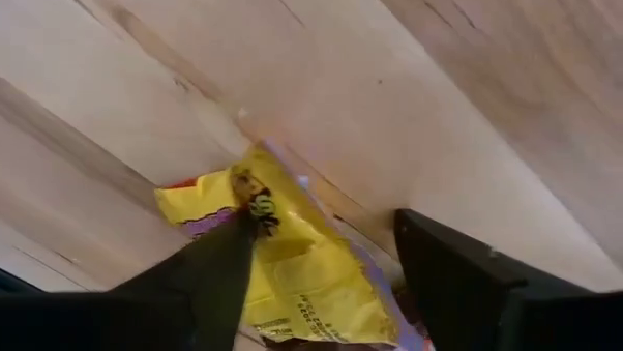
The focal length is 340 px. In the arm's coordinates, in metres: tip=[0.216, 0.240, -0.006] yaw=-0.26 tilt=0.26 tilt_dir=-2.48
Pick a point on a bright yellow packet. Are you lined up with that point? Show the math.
Bright yellow packet: pixel (292, 263)
Going straight down, the gripper lands at: (330, 221)
Gap right in the picture ≈ -0.009 m
Gap up in the picture ≈ 0.000 m
Picture right, in the arm's axes = (cos(yaw), sin(yaw)) = (cos(-0.26), sin(-0.26)) = (0.966, -0.257)
Picture up, in the arm's axes = (-sin(yaw), cos(yaw)) = (0.257, 0.966)
Move = gap right × picture right + gap up × picture up = -0.009 × (0.966, -0.257) + 0.000 × (0.257, 0.966) = (-0.009, 0.002) m
Goal = tip + move = (0.216, 0.240) + (-0.009, 0.002) = (0.207, 0.242) m
Distance to move = √((-0.009)² + 0.002²) = 0.009 m
Lined up (within 0.02 m)? 0.009 < 0.02, so yes
